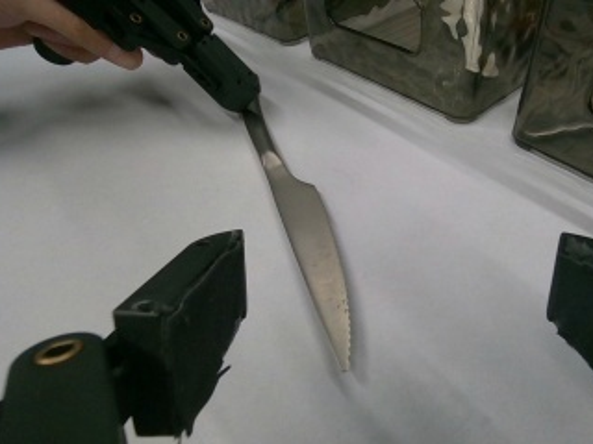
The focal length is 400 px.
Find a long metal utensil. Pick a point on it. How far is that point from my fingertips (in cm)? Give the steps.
Where the fingertips would meet: pixel (389, 245), depth ≈ 11.2 cm
Long metal utensil: pixel (295, 195), depth ≈ 20.1 cm
Ahead = object depth - fingertip depth = 20.1 - 11.2 = 8.9 cm
Right of the fingertips ≈ -4.0 cm
Down from the fingertips ≈ -2.0 cm
Total distance = √(ahead² + right² + down²) = √(8.9² + (-4.0)² + (-2.0)²) = 10.0 cm
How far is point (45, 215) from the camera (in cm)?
20.9
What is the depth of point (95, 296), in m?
0.170
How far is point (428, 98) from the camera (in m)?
0.238
